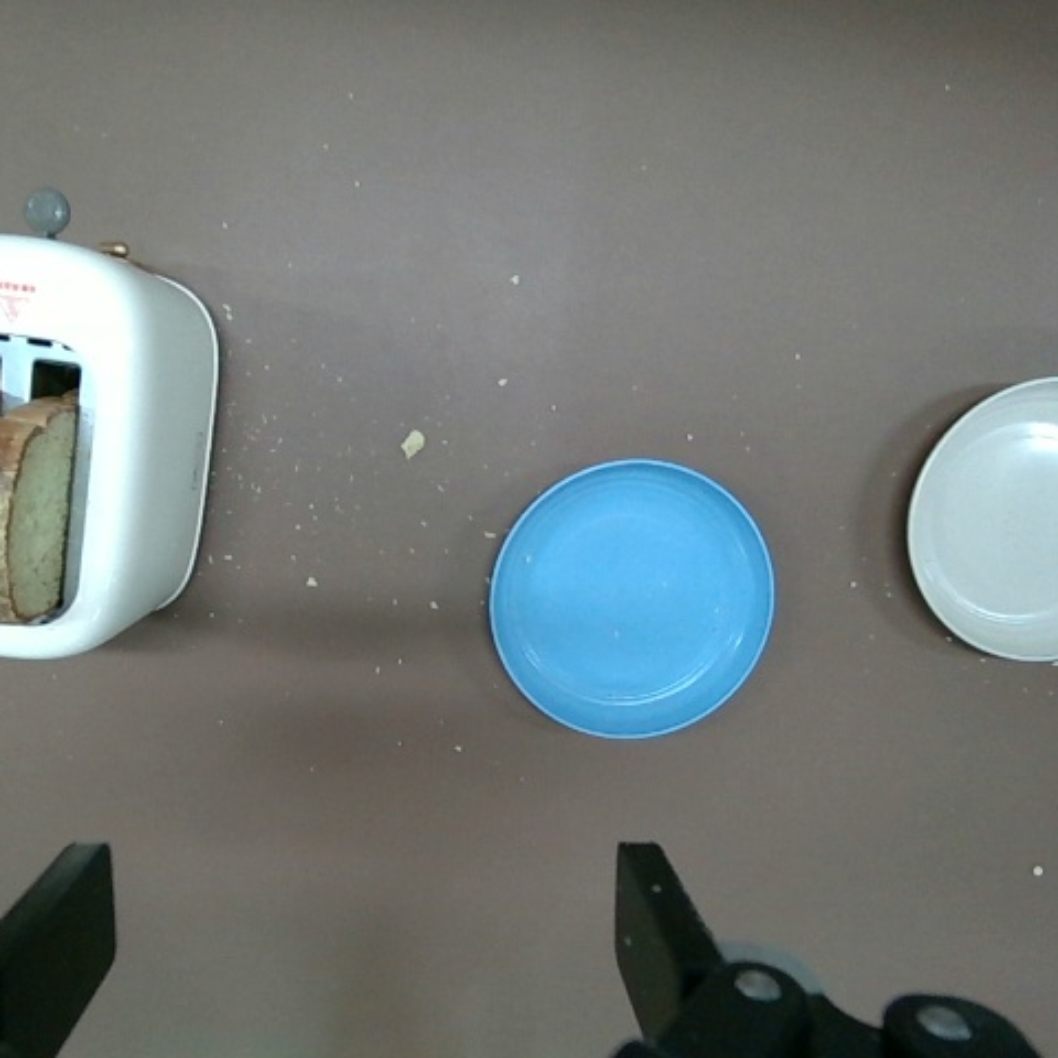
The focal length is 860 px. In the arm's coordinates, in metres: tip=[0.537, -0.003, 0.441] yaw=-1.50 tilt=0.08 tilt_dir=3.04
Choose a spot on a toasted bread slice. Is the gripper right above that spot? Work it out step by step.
Toasted bread slice: at (20, 501)
Spot straight below the gripper: (416, 517)
Error right in the image ≈ -0.174 m
Error up in the image ≈ 0.042 m
Image right, in the arm's axes = (cos(yaw), sin(yaw)) = (cos(-1.50), sin(-1.50)) = (0.071, -0.997)
Image up, in the arm's axes = (-sin(yaw), cos(yaw)) = (0.997, 0.071)
Move = error right × image right + error up × image up = -0.174 × (0.071, -0.997) + 0.042 × (0.997, 0.071) = (0.030, 0.176) m
Goal = tip + move = (0.537, -0.003) + (0.030, 0.176) = (0.567, 0.173) m
Distance to move = √(0.030² + 0.176²) = 0.179 m
Lined up (within 0.02 m)? 0.179 ≥ 0.02, so no
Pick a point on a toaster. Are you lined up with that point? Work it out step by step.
Toaster: at (49, 318)
Spot straight below the gripper: (416, 517)
Error right in the image ≈ -0.180 m
Error up in the image ≈ 0.129 m
Image right, in the arm's axes = (cos(yaw), sin(yaw)) = (cos(-1.50), sin(-1.50)) = (0.071, -0.997)
Image up, in the arm's axes = (-sin(yaw), cos(yaw)) = (0.997, 0.071)
Move = error right × image right + error up × image up = -0.180 × (0.071, -0.997) + 0.129 × (0.997, 0.071) = (0.116, 0.189) m
Goal = tip + move = (0.537, -0.003) + (0.116, 0.189) = (0.653, 0.186) m
Distance to move = √(0.116² + 0.189²) = 0.222 m
Lined up (within 0.02 m)? 0.222 ≥ 0.02, so no
